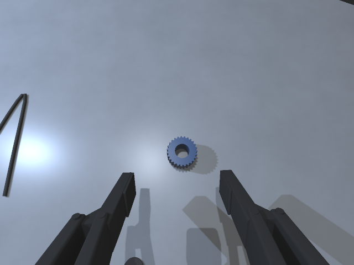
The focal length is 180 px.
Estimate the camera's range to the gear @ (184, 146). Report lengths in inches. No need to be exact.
Around 9 inches.
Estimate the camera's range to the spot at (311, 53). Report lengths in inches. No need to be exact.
Around 11 inches.
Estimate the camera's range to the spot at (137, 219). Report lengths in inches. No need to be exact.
Around 8 inches.
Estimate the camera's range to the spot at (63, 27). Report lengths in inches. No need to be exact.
Around 12 inches.
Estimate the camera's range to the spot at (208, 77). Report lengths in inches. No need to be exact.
Around 11 inches.
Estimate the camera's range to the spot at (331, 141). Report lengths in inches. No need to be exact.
Around 9 inches.
